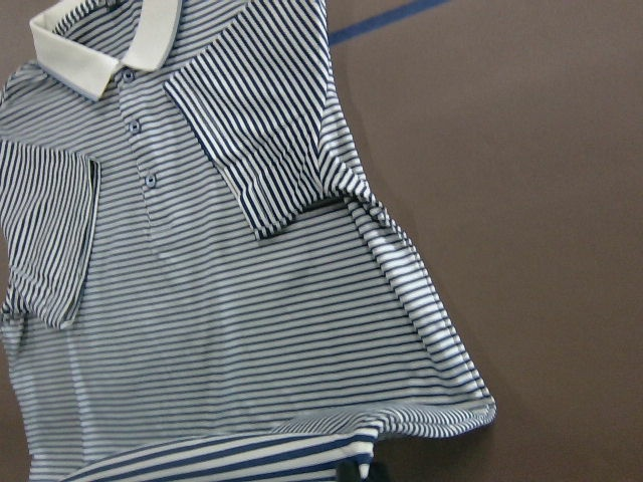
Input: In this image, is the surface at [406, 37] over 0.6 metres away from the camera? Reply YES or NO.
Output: NO
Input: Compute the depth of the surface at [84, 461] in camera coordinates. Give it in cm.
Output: About 43.8 centimetres
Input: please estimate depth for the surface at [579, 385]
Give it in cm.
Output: About 30.3 centimetres
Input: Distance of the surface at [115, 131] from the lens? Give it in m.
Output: About 0.431 metres
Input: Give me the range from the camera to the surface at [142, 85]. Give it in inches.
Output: About 16.5 inches
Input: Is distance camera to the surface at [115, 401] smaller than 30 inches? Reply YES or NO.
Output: YES
